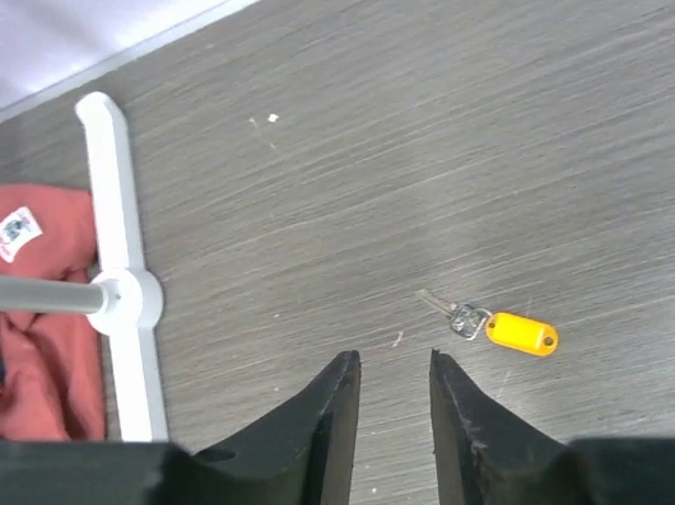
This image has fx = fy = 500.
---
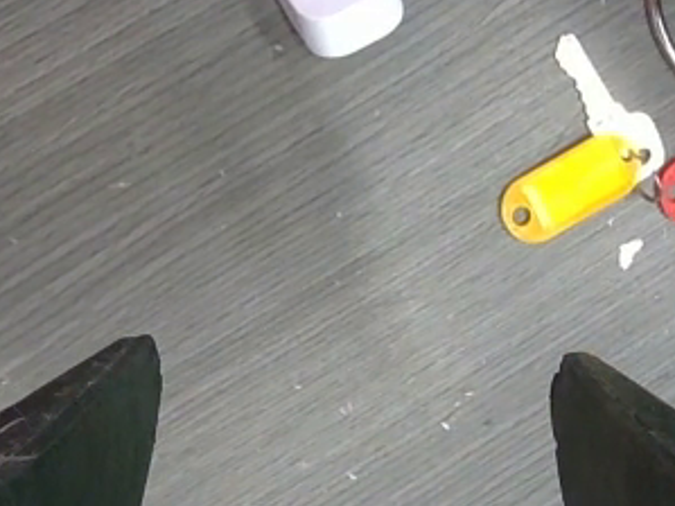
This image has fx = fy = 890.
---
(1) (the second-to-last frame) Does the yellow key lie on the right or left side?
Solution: right
